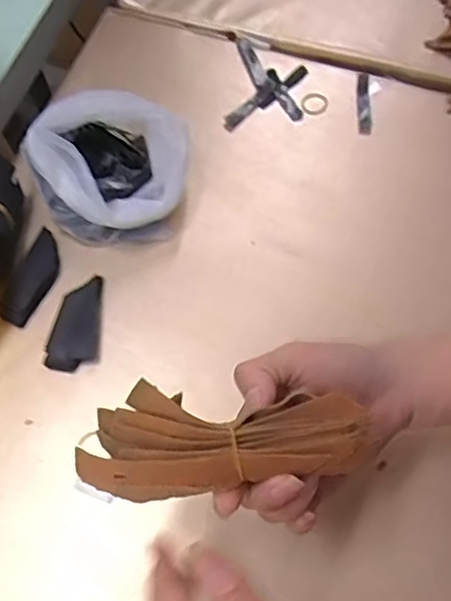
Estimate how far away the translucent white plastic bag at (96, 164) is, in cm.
48.0
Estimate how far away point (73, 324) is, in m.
0.469
